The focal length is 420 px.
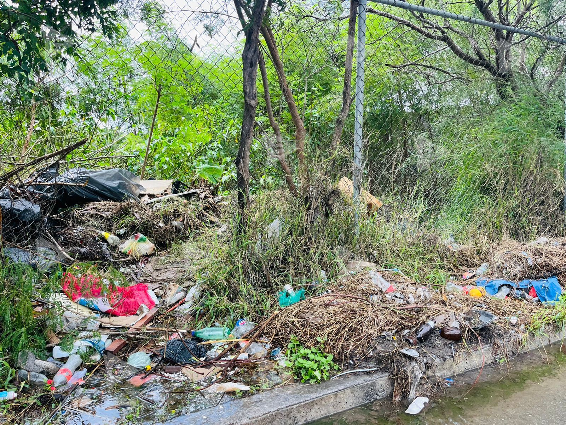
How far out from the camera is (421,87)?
4965 mm

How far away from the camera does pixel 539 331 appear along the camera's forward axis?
2.73 metres

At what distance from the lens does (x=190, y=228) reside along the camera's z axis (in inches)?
170

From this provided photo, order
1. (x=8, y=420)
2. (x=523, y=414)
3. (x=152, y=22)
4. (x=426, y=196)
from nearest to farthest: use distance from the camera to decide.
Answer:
(x=8, y=420)
(x=523, y=414)
(x=152, y=22)
(x=426, y=196)

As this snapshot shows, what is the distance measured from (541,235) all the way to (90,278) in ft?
14.0

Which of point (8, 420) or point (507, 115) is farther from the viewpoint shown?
point (507, 115)

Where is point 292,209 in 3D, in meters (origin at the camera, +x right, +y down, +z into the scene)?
(0.07, -0.02, 3.13)

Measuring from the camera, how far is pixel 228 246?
2938mm

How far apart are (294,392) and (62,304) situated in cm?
154

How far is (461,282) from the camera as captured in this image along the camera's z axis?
11.4 ft

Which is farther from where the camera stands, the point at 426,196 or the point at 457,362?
the point at 426,196

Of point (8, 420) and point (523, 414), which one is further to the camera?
point (523, 414)

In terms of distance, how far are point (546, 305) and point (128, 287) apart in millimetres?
2991

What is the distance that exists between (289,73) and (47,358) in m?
2.75

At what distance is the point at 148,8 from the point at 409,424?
2903 millimetres

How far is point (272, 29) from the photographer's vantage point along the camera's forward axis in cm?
325

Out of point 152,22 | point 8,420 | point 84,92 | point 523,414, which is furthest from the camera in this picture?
point 84,92

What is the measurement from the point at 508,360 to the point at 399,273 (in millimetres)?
965

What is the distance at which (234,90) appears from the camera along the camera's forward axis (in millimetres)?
3857

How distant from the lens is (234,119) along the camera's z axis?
4234mm

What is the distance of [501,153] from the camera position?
4508mm

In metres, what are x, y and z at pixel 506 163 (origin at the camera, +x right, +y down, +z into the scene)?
(2.39, -0.52, 4.48)

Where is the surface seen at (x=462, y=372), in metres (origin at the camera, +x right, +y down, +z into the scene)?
(1.04, 0.92, 2.42)
